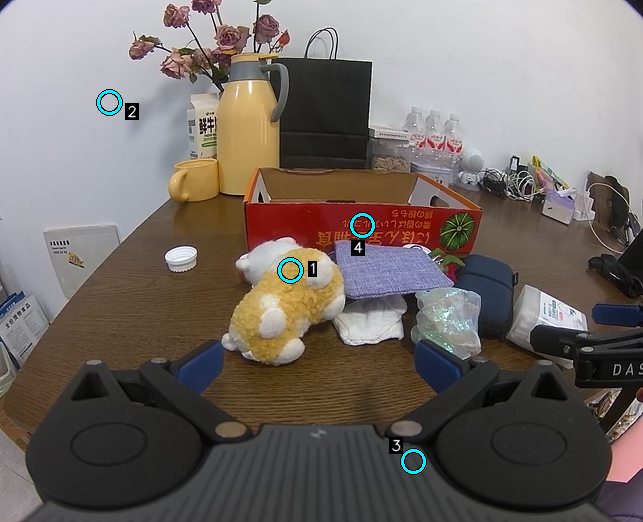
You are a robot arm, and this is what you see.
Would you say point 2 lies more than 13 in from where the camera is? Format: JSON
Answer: {"answer": true}
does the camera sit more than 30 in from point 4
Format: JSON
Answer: {"answer": false}
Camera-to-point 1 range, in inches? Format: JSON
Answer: {"answer_in": 8.7}
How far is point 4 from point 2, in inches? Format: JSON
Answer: {"answer_in": 35.6}
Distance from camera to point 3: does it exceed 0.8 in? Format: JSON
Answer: {"answer": true}
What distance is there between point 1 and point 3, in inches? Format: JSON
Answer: {"answer_in": 7.2}
